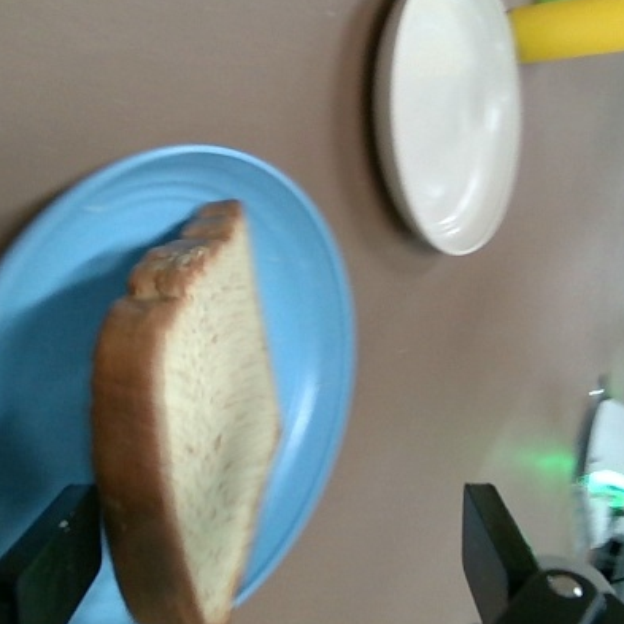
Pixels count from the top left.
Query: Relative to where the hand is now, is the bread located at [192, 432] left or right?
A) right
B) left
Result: B
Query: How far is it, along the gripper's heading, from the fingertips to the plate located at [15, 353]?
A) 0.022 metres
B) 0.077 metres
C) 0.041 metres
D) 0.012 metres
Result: C
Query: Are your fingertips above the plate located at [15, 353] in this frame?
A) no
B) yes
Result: A
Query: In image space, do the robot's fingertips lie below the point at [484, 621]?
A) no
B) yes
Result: A
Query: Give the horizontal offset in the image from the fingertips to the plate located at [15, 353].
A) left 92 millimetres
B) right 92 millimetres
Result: A
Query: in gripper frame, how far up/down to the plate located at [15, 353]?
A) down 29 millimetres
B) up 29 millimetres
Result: B
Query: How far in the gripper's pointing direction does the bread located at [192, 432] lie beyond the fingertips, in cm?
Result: 1.2 centimetres.
